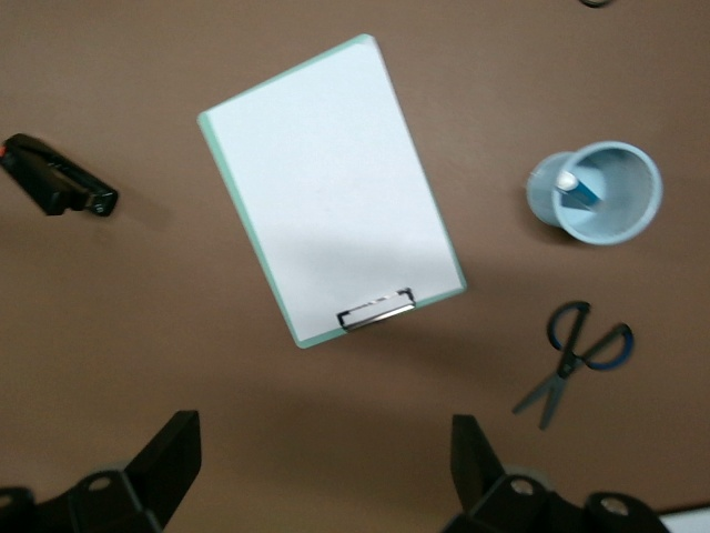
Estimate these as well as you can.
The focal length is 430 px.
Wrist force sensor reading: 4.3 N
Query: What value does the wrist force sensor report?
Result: The wrist force sensor reports 4.3 N.
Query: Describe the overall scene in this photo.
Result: Several office items are spread out on a plain brown surface, including a clipboard with white paper, a pair of scissors, a light blue cup with something inside it, and a black stapler-like object. Two black gripper fingers reach in from the bottom edge.
Query: The blue marker at (x=576, y=191) from the spot at (x=557, y=49), distance in cm?
Result: 16.8 cm
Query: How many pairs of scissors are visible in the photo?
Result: There is one pair of scissors.
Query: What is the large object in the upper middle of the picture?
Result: A clipboard holding white paper
